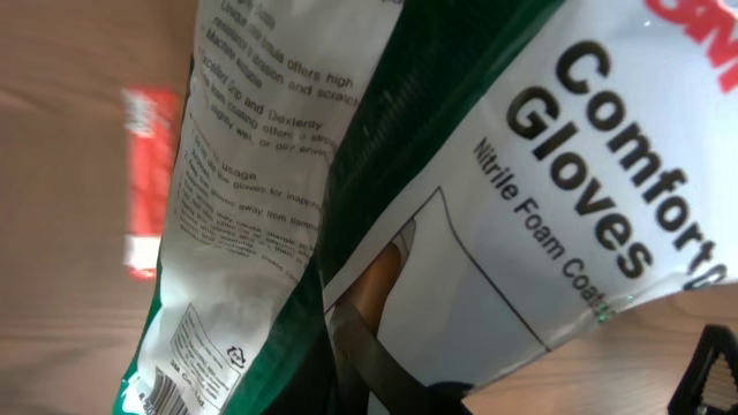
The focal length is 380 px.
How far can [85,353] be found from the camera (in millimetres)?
290

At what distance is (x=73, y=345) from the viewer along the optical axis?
0.288 m

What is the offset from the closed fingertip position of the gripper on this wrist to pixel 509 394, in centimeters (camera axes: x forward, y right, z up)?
(31.5, 15.3, -17.3)

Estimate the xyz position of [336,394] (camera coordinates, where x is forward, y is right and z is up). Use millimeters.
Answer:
(62, -6, -31)

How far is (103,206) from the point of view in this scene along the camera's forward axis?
11.67 inches

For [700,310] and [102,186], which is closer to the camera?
[102,186]

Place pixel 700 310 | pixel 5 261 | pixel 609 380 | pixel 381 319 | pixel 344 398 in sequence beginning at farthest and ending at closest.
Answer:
pixel 700 310
pixel 609 380
pixel 5 261
pixel 381 319
pixel 344 398

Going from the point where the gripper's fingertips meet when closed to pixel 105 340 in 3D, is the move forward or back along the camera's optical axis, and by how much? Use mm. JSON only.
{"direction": "forward", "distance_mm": 200}

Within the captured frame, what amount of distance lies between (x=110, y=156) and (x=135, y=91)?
0.057 meters

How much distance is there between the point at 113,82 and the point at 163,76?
0.121ft

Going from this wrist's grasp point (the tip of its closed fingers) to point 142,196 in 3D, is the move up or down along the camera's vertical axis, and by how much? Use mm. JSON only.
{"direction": "up", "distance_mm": 43}

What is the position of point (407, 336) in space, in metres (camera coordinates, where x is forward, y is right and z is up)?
(0.085, 0.008, -0.029)

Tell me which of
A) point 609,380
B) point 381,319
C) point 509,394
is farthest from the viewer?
point 609,380

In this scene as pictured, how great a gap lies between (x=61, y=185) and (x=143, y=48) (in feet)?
0.416

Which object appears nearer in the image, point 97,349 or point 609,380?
point 97,349

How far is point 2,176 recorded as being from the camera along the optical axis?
0.908ft

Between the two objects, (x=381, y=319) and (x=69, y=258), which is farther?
(x=69, y=258)

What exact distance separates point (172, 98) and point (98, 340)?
204 millimetres

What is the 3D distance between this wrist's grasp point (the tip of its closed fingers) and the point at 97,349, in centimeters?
30.3

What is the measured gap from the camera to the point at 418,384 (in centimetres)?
6.2

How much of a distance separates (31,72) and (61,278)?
0.525 ft

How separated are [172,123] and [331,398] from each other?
316 mm

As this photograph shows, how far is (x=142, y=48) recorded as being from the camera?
1.008ft

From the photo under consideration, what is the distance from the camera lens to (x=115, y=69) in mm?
301

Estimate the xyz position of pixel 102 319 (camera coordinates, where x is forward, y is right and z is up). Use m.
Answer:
(0.295, -0.214, -0.089)

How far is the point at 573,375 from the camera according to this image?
0.441 metres

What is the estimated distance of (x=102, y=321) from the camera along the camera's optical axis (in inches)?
11.60
